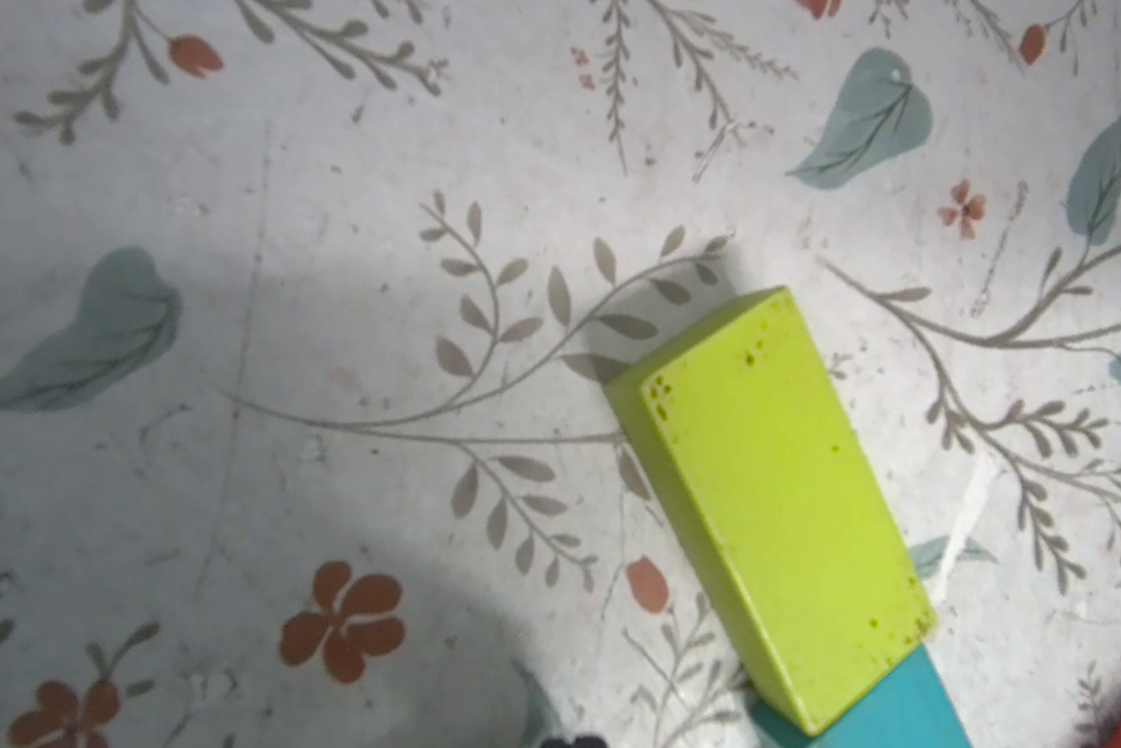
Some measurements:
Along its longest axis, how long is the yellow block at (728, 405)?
It's 2.4 inches long.

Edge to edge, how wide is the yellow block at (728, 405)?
It's about 1.2 inches across.

